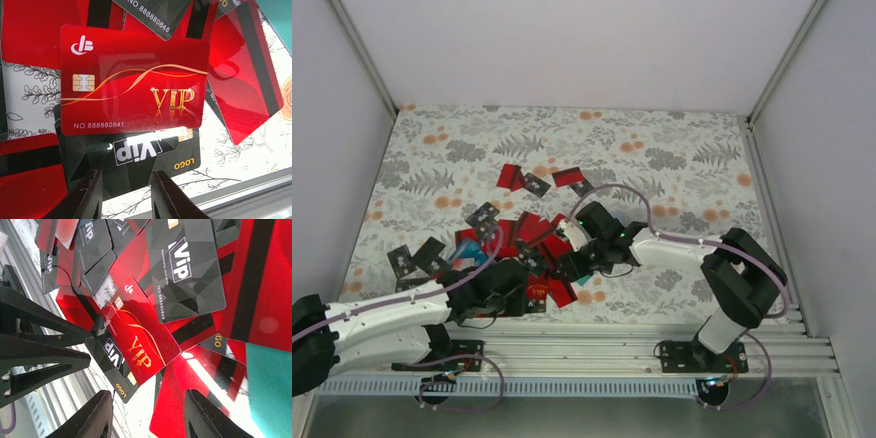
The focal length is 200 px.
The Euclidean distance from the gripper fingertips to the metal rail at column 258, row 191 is 0.130 meters.
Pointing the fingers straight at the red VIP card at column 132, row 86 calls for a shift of 0.003 meters right and 0.037 meters up.
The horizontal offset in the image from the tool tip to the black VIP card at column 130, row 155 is 0.002 meters right.
